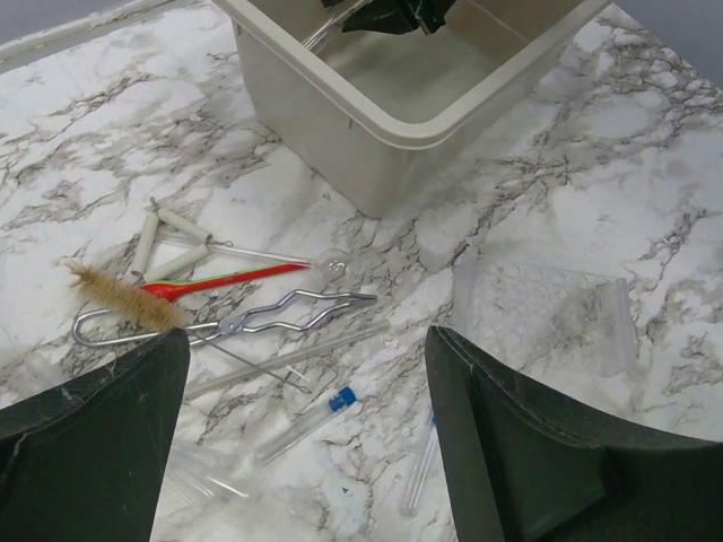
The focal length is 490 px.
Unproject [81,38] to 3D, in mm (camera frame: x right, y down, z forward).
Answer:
(-287, -238, 484)

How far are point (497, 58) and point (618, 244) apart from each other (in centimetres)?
23.2

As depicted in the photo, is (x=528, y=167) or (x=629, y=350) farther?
(x=528, y=167)

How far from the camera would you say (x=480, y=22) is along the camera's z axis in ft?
1.71

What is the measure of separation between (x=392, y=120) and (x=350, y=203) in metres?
0.15

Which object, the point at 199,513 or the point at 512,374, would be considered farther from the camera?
the point at 199,513

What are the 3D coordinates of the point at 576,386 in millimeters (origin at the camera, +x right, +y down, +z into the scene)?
(172, 93, 400)

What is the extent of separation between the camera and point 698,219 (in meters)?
0.49

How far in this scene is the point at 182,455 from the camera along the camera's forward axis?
13.29 inches

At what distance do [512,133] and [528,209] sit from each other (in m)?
0.09

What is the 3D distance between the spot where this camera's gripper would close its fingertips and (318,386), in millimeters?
234

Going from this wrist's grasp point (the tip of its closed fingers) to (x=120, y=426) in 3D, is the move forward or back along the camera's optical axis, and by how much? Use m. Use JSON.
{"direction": "back", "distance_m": 0.053}

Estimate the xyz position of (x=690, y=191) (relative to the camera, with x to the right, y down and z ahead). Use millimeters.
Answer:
(327, -79, 502)

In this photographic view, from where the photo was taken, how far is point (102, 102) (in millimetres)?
453

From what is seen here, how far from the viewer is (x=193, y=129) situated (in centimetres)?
45.3

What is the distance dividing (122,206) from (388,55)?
309 millimetres

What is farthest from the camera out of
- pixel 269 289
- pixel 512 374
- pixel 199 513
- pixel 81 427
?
pixel 269 289

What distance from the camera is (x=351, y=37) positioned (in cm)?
50.8

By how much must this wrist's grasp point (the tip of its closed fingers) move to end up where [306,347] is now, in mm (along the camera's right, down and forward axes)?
(-27, 39, 232)

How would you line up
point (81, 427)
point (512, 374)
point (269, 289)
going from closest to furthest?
point (81, 427), point (512, 374), point (269, 289)

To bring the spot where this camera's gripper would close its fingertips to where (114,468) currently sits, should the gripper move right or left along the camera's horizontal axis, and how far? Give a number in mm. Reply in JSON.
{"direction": "left", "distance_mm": 32}

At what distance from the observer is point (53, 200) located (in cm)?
40.5

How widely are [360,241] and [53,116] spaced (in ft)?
1.02

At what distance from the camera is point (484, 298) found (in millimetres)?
421

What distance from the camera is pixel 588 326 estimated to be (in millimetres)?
424

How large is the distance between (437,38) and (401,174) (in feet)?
0.87

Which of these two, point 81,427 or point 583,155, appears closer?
point 81,427
